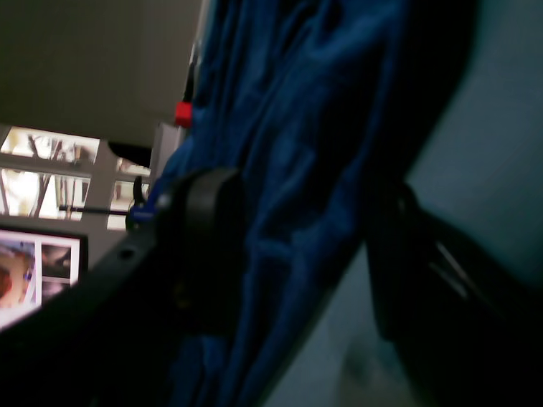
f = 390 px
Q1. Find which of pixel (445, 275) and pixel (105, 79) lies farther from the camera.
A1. Pixel (105, 79)

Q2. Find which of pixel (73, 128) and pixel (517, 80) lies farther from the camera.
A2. Pixel (73, 128)

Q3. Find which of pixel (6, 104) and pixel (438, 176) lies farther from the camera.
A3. Pixel (6, 104)

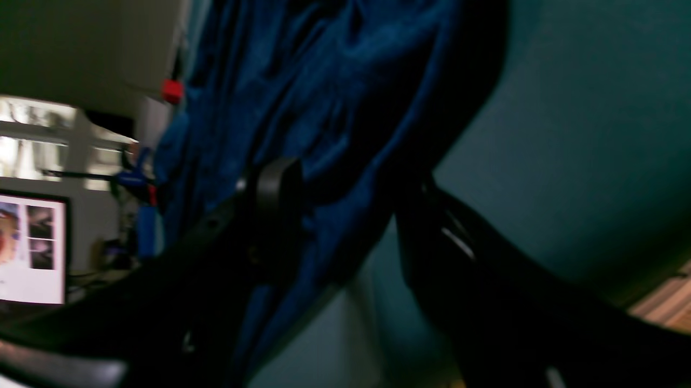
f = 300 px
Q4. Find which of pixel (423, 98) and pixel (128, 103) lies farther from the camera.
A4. Pixel (128, 103)

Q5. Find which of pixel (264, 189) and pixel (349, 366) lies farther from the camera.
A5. Pixel (349, 366)

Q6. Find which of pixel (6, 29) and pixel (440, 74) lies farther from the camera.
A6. Pixel (6, 29)

